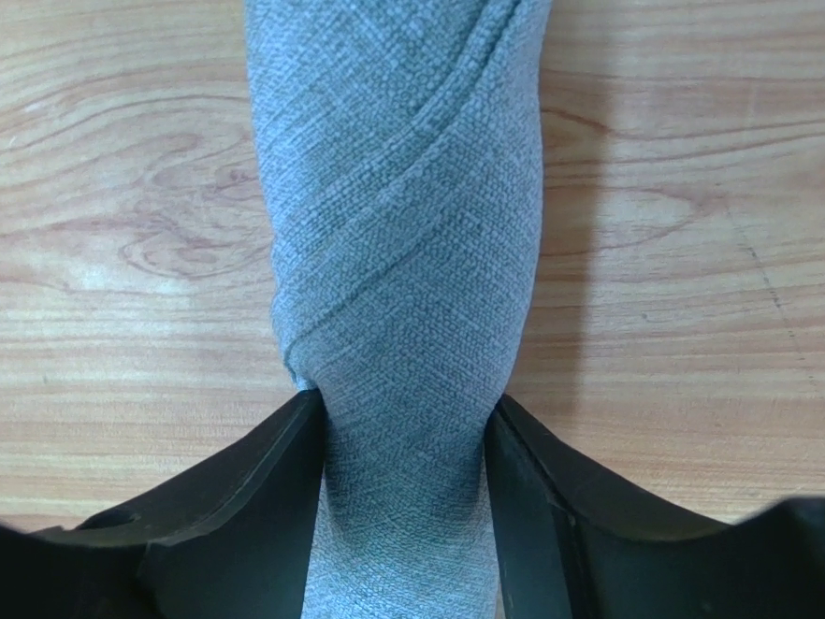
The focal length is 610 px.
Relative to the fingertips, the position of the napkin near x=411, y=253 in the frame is higher.
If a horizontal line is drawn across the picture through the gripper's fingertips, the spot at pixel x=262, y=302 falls above it.
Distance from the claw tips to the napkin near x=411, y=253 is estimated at 0.050 m.
